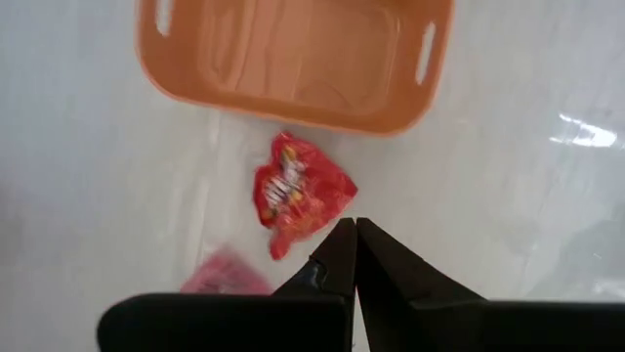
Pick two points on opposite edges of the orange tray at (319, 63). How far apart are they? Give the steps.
Actual size ≈ 15.2 cm
Edge pixels: (144, 67), (440, 67)
Size in the image = 440 - 144 = 296 px
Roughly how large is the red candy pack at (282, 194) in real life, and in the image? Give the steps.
Actual size ≈ 6.1 cm
Edge pixels: (258, 213), (329, 159)
Size in the image = √((329 - 258)² + (213 - 159)²) = 89 px
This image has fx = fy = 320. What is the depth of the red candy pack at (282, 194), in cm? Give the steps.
Distance from the camera = focal length · actual size / size in the image = 320 · 6.1 / 89 = 21.9 cm
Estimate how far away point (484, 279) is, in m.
0.247
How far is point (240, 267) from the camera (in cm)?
23.8
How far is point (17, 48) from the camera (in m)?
0.210
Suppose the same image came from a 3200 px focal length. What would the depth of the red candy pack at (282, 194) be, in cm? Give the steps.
Distance from the camera = focal length · actual size / size in the image = 3200 · 6.1 / 89 = 219.3 cm
